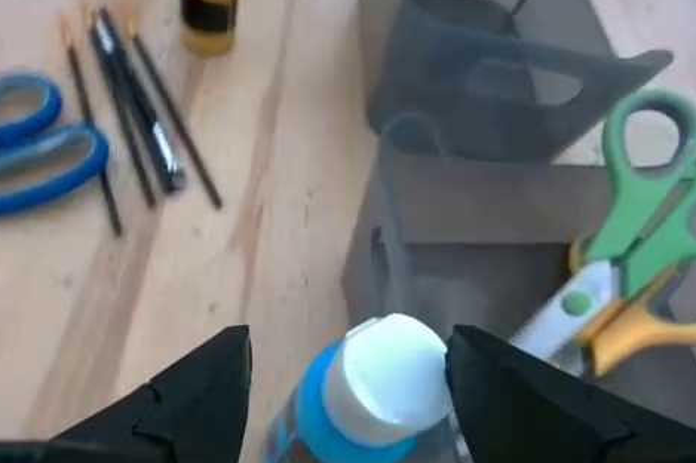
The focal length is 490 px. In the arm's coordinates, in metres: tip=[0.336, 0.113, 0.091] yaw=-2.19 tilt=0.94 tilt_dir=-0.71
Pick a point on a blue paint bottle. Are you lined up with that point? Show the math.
Blue paint bottle: at (361, 395)
Where the gripper would land if lowered vertically: (347, 345)
Gap right in the picture ≈ 0.002 m
Gap up in the picture ≈ -0.012 m
Picture right, in the arm's axes = (cos(yaw), sin(yaw)) = (cos(-2.19), sin(-2.19)) = (-0.580, -0.814)
Picture up, in the arm's axes = (-sin(yaw), cos(yaw)) = (0.814, -0.580)
Move = gap right * picture right + gap up * picture up = 0.002 * (-0.580, -0.814) + (-0.012) * (0.814, -0.580) = (-0.011, 0.005) m
Target = tip + move = (0.336, 0.113) + (-0.011, 0.005) = (0.325, 0.118) m
Distance to move = sqrt((-0.011)^2 + 0.005^2) = 0.012 m
Lined up (within 0.02 m)? 0.012 < 0.02, so yes
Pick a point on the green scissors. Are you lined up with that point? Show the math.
Green scissors: at (655, 201)
Where the gripper would land if lowered vertically: (347, 345)
Gap right in the picture ≈ 0.146 m
Gap up in the picture ≈ 0.089 m
Picture right, in the arm's axes = (cos(yaw), sin(yaw)) = (cos(-2.19), sin(-2.19)) = (-0.580, -0.814)
Picture up, in the arm's axes = (-sin(yaw), cos(yaw)) = (0.814, -0.580)
Move = gap right * picture right + gap up * picture up = 0.146 * (-0.580, -0.814) + 0.089 * (0.814, -0.580) = (-0.012, -0.170) m
Target = tip + move = (0.336, 0.113) + (-0.012, -0.170) = (0.324, -0.057) m
Distance to move = sqrt((-0.012)^2 + (-0.170)^2) = 0.170 m
Lined up (within 0.02 m)? 0.170 >= 0.02, so no
